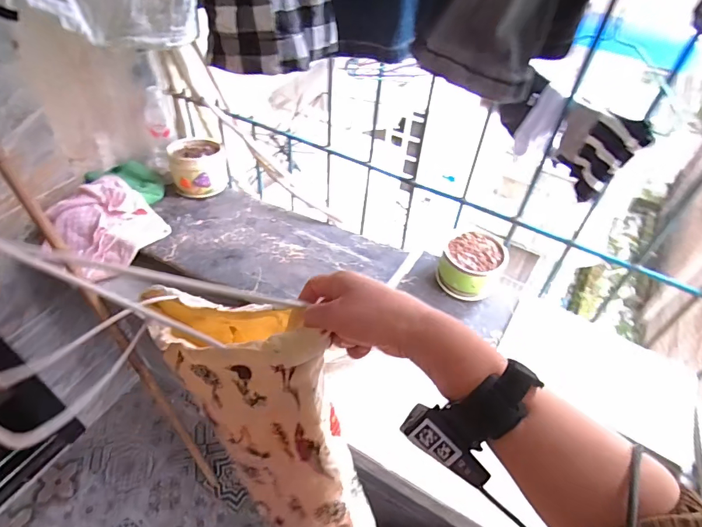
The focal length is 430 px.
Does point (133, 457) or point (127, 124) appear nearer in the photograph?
point (127, 124)

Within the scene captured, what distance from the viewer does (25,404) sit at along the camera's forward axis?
1.228 metres

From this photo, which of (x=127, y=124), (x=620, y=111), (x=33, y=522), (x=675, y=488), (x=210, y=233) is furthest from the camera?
(x=33, y=522)

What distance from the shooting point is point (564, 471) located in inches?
11.52

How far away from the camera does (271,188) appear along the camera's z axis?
4.457 feet

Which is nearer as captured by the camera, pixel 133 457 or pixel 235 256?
pixel 235 256

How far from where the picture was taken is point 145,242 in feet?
3.132

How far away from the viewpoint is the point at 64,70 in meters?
0.925

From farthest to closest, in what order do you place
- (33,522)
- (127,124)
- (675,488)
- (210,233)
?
1. (33,522)
2. (127,124)
3. (210,233)
4. (675,488)

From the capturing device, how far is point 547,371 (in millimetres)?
1002

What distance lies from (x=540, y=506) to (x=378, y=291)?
0.196 metres

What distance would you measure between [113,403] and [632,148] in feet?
5.267

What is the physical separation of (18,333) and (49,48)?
68.3 centimetres

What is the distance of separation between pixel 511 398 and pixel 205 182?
3.220 feet

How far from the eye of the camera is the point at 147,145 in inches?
45.71

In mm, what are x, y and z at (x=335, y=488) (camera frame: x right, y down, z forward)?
(-15, 222, 423)

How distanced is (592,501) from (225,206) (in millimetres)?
1006

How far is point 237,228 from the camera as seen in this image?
40.68 inches

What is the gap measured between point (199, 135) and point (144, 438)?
0.980 meters

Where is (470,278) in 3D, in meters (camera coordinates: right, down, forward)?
(0.237, 0.029, 0.854)

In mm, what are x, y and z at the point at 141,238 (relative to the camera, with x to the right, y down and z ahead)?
(-468, -55, 963)

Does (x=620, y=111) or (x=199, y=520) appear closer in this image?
(x=620, y=111)

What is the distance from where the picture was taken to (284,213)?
1117mm
